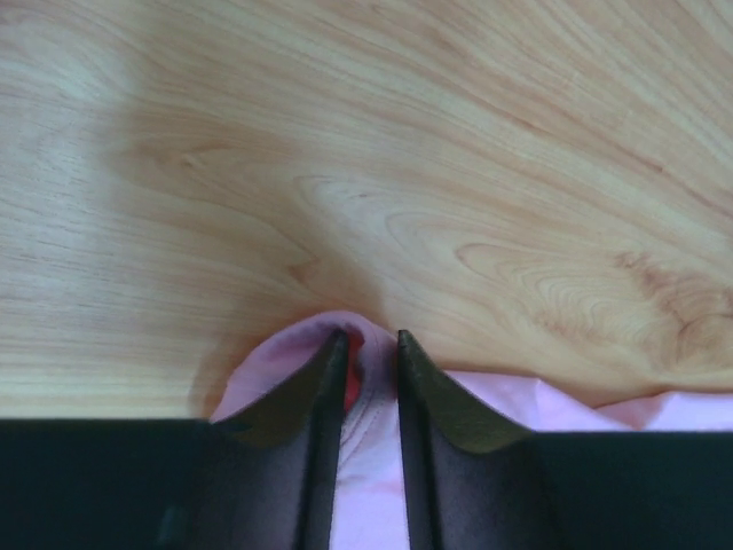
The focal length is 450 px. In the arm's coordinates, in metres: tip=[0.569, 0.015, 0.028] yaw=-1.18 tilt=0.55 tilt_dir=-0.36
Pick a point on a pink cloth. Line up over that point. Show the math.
Pink cloth: pixel (370, 516)
Going straight down, the gripper lands at: (370, 339)
Gap right in the image ≈ 0.007 m
Gap up in the image ≈ -0.115 m
Image right, in the arm's axes = (cos(yaw), sin(yaw)) = (cos(-1.18), sin(-1.18)) = (0.381, -0.925)
Image up, in the arm's axes = (-sin(yaw), cos(yaw)) = (0.925, 0.381)
Move = gap right × image right + gap up × image up = 0.007 × (0.381, -0.925) + (-0.115) × (0.925, 0.381) = (-0.104, -0.050) m
New position = tip + move = (0.569, 0.015) + (-0.104, -0.050) = (0.465, -0.035) m
Length of the move = √((-0.104)² + (-0.050)²) = 0.115 m
Lined up to begin with (within 0.02 m)? 0.115 ≥ 0.02, so no
